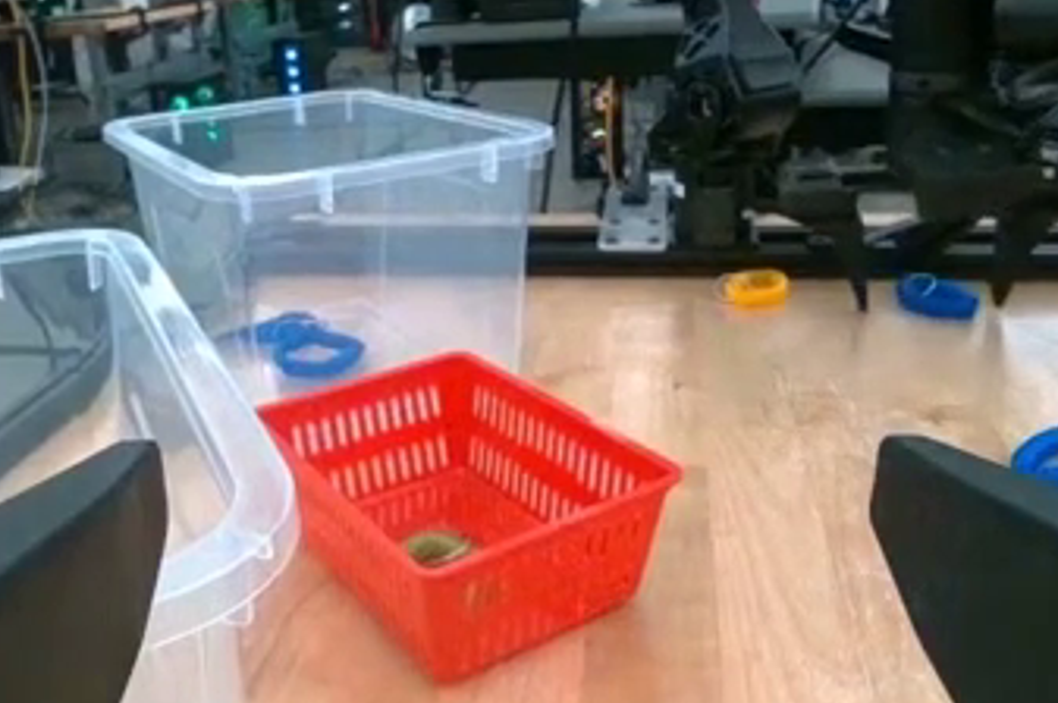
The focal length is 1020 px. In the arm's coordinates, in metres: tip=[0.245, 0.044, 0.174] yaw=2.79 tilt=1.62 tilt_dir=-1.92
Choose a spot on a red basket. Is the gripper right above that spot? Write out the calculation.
Red basket: at (431, 444)
Where the gripper would land: below the image
Error right in the image ≈ -0.016 m
Error up in the image ≈ 0.321 m
Image right, in the arm's axes = (cos(yaw), sin(yaw)) = (cos(2.79), sin(2.79)) = (-0.939, 0.344)
Image up, in the arm's axes = (-sin(yaw), cos(yaw)) = (-0.344, -0.939)
Move = error right * image right + error up * image up = -0.016 * (-0.939, 0.344) + 0.321 * (-0.344, -0.939) = (-0.095, -0.307) m
New position = tip + move = (0.245, 0.044) + (-0.095, -0.307) = (0.150, -0.263) m
Length of the move = sqrt((-0.095)^2 + (-0.307)^2) = 0.321 m
Lined up (within 0.02 m)? 0.321 >= 0.02, so no
